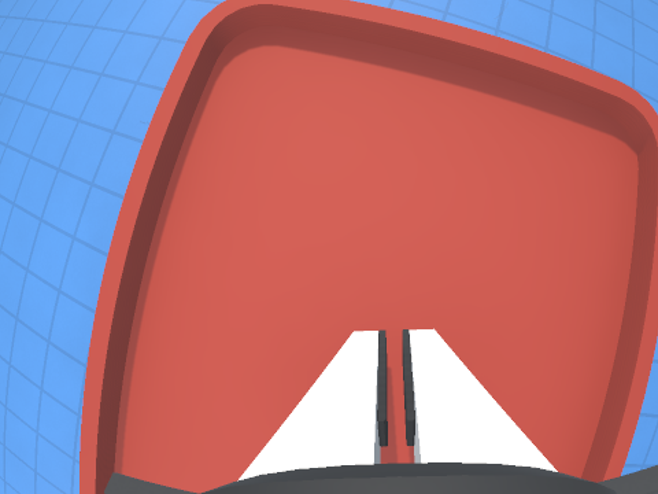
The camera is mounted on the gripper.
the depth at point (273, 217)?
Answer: 12cm
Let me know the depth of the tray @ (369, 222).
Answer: 12cm
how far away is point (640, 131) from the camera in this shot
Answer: 11cm
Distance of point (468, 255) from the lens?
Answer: 12cm
